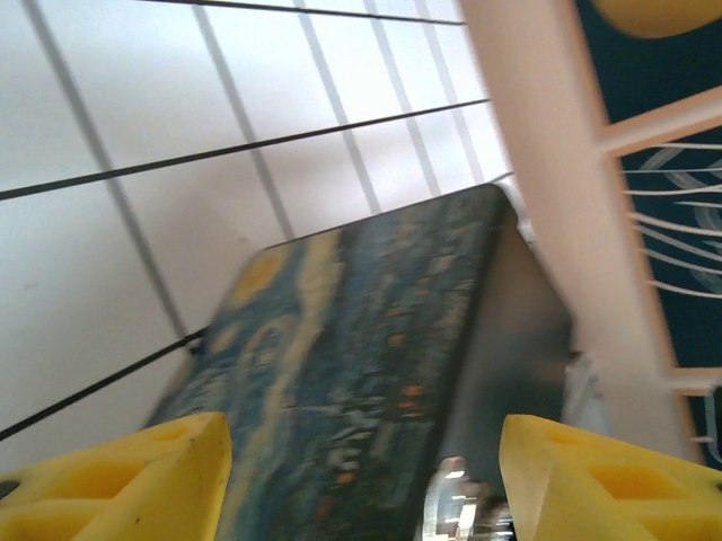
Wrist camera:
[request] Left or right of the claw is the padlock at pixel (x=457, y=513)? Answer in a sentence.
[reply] To center on the padlock at pixel (x=457, y=513), the arm must translate right.
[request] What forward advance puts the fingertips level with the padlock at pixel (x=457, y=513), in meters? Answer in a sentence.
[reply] Along the tool axis, the padlock at pixel (x=457, y=513) sits beyond the tool tip by 0.008 m.
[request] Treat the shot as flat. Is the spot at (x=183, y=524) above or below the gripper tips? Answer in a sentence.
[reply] In the shot, the spot at (x=183, y=524) is below the gripper tips.
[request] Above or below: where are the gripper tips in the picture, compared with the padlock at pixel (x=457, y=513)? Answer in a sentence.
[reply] In the picture, the gripper tips are above the padlock at pixel (x=457, y=513).
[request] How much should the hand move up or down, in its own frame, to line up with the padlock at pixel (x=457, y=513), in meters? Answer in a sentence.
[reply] The TCP, moving up or down in gripper coordinates to center on the padlock at pixel (x=457, y=513), needs to go 0.037 m down.
